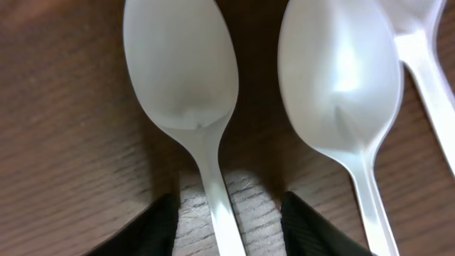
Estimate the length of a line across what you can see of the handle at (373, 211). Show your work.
True size ≈ 1.0 cm
Opposite edges: (361, 215), (384, 208)
Size in pixels = √((384 − 361)² + (215 − 208)²) = 24 px
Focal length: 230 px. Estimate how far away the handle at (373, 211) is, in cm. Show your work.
Distance = focal length × true size / size in pixels = 230 × 1.0 / 24 = 9.6 cm
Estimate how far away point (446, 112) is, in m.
0.088
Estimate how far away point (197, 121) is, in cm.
8.6
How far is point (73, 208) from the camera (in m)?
0.099
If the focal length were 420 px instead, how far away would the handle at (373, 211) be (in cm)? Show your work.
Distance = focal length × true size / size in pixels = 420 × 1.0 / 24 = 17.5 cm
